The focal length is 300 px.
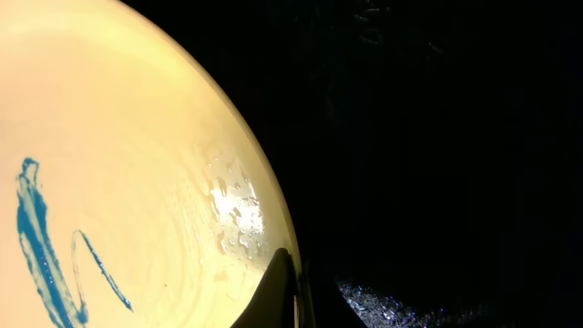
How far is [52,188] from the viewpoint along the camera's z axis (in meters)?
0.117

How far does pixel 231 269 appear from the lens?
0.337ft

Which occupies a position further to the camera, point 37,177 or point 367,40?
point 37,177

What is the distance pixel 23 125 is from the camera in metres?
0.118

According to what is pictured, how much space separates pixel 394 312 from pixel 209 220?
0.069 meters

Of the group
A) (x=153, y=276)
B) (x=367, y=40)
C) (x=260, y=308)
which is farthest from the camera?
(x=153, y=276)

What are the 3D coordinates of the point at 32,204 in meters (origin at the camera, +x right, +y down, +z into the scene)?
(-0.107, 0.017, 0.122)

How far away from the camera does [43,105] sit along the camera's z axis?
0.114 meters

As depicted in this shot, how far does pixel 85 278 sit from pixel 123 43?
0.095 meters

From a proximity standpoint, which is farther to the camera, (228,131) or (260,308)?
(228,131)

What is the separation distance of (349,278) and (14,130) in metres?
0.145

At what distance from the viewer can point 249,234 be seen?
0.098m

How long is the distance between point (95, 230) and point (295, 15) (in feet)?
0.354

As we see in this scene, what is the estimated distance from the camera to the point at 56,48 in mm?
108

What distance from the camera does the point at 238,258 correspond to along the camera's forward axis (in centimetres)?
10.1

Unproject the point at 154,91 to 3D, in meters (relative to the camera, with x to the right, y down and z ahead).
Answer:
(-0.046, -0.024, 0.100)

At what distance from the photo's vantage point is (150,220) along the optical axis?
0.348 ft

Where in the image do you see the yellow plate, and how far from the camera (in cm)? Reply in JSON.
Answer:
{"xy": [119, 156], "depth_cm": 10.6}
